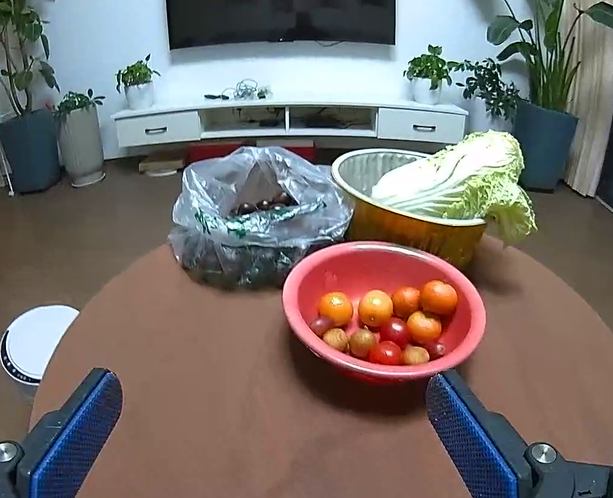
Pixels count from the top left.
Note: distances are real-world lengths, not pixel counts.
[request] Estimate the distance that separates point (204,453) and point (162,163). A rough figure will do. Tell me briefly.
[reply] Straight-line distance, point (204,453) to point (162,163): 214 centimeters.
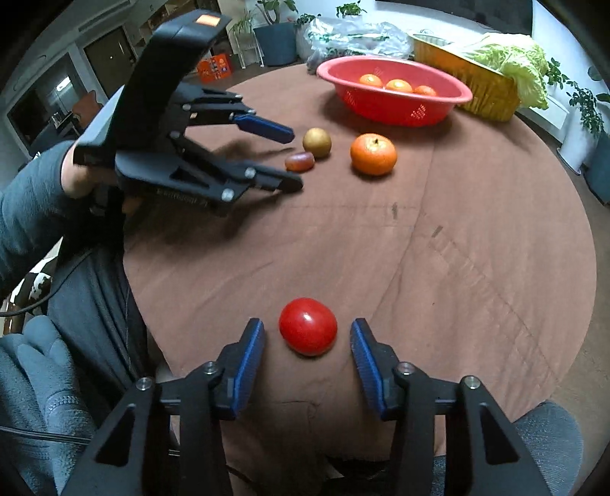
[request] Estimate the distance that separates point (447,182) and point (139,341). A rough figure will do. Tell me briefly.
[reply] Straight-line distance, point (447,182) to point (139,341): 39 centimeters.
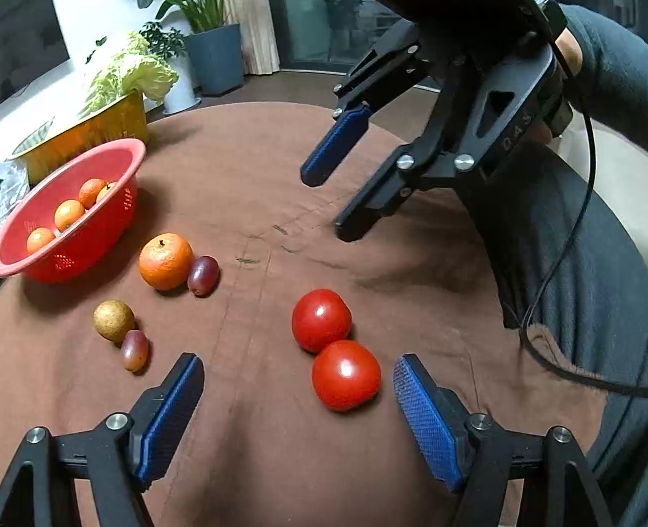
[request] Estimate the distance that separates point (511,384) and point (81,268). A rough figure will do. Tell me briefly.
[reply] Straight-line distance, point (511,384) to point (81,268): 32 centimeters.
